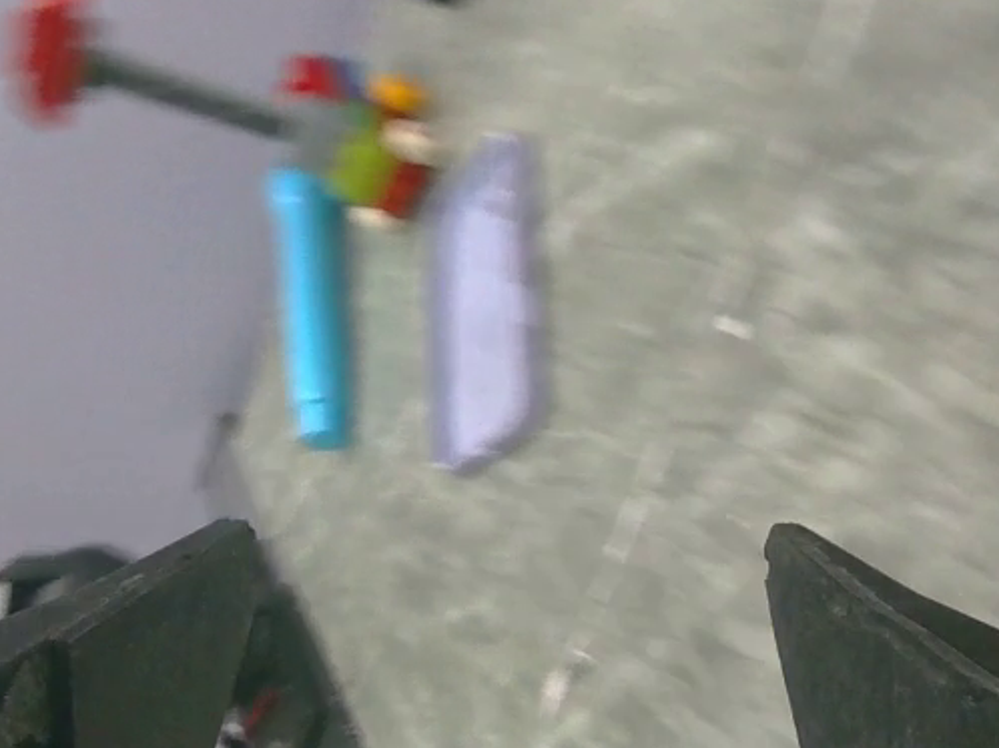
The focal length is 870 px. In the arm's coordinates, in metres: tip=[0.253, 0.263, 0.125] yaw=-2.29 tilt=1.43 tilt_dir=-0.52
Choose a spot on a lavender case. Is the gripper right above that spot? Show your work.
Lavender case: at (486, 305)
Spot straight below the gripper: (896, 626)
Offset right in the image ≈ -0.167 m
Offset up in the image ≈ 0.179 m
Image right, in the arm's axes = (cos(yaw), sin(yaw)) = (cos(-2.29), sin(-2.29)) = (-0.659, -0.752)
Image up, in the arm's axes = (-sin(yaw), cos(yaw)) = (0.752, -0.659)
Move = offset right · image right + offset up · image up = -0.167 · (-0.659, -0.752) + 0.179 · (0.752, -0.659) = (0.245, 0.008) m
New position = tip + move = (0.253, 0.263) + (0.245, 0.008) = (0.498, 0.271) m
Length of the move = √(0.245² + 0.008²) = 0.245 m
Lined up (within 0.02 m)? 0.245 ≥ 0.02, so no
